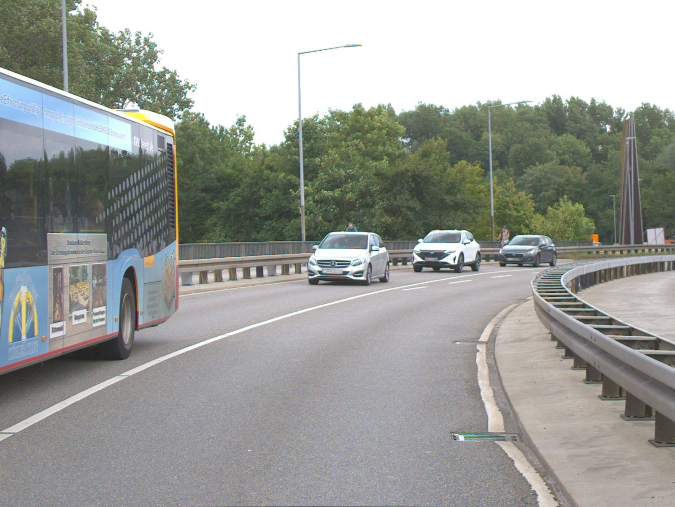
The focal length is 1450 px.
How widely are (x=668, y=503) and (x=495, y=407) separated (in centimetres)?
480

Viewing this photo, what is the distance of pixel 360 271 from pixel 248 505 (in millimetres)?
33441

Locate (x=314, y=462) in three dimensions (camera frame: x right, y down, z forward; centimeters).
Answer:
(-16, 137, 957)

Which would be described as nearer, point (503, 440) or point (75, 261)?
point (503, 440)

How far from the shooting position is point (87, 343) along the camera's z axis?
14.5 metres

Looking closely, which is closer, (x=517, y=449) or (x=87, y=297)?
(x=517, y=449)

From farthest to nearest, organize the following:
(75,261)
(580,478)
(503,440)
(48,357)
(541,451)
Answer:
1. (75,261)
2. (48,357)
3. (503,440)
4. (541,451)
5. (580,478)

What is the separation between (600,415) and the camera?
11.5 meters

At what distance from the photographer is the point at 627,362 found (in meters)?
9.53

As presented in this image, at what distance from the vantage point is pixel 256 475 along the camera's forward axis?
9027 millimetres

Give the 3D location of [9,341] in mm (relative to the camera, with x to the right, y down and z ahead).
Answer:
(-2736, 730, 12031)

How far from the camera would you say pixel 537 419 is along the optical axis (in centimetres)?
1166

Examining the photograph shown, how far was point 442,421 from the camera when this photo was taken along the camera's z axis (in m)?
12.0

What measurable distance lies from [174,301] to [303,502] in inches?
432

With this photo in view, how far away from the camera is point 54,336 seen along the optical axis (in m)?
13.2

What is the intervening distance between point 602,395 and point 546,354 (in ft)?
15.2

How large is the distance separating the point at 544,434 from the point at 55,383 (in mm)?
5453

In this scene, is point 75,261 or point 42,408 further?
point 75,261

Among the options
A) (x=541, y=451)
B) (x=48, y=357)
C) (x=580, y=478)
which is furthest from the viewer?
(x=48, y=357)

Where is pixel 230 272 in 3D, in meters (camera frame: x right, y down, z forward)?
(-2.95, 0.52, 39.89)

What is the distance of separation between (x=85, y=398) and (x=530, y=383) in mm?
4447

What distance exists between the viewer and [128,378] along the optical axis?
14797mm

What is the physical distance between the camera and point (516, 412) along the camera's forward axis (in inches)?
489
